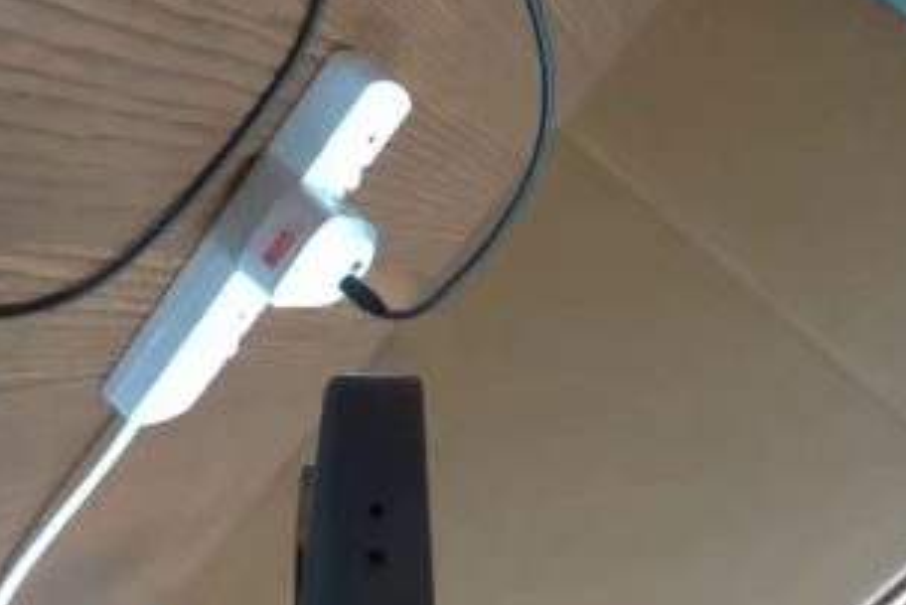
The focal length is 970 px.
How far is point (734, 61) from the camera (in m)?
0.732
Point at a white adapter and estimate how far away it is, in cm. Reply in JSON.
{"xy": [281, 254], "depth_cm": 42.4}
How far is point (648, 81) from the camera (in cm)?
75.5
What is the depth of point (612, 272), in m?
0.777
